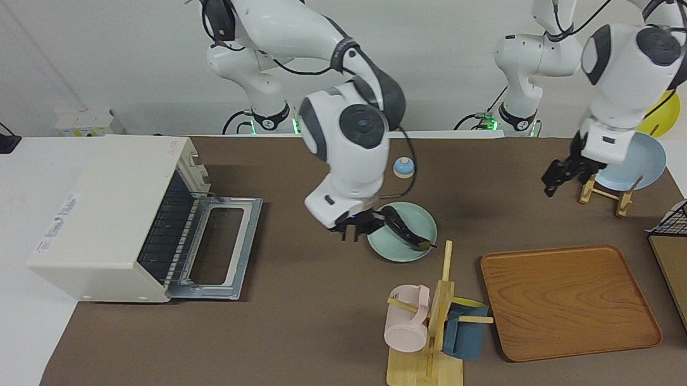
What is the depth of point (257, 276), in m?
0.958
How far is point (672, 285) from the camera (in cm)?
95.6
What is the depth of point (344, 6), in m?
1.506
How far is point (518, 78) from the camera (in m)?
1.173
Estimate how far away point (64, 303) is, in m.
0.901
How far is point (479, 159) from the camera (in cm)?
120.5
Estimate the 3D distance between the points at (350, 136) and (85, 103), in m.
1.919
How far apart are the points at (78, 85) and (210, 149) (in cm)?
104.6
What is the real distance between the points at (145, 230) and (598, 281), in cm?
103.6
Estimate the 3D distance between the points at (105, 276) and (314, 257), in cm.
42.9
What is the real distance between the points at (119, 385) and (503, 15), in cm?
170.6
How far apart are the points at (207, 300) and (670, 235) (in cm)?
117.9
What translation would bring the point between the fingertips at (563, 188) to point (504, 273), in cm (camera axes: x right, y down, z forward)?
-9.3, 20.1, 12.3
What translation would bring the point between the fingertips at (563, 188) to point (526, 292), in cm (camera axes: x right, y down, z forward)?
-4.9, 24.4, 9.6
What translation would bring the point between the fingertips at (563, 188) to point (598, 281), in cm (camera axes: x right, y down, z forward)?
13.9, 22.1, 12.1
